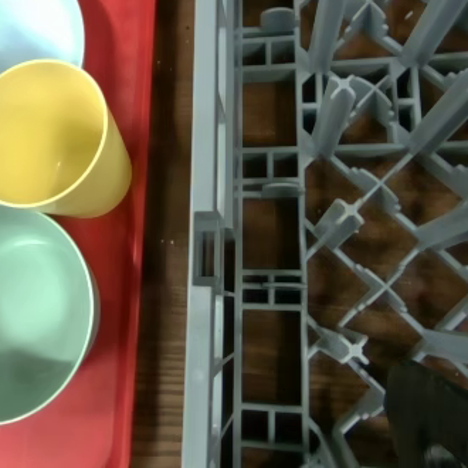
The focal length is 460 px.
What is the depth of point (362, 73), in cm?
27.4
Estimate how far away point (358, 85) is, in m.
0.252
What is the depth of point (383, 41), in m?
0.269
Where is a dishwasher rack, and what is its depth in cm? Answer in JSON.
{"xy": [427, 170], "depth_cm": 26.5}
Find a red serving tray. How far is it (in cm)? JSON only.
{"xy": [122, 16], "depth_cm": 32.5}
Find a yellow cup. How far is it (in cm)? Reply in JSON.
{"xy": [47, 134], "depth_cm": 27.3}
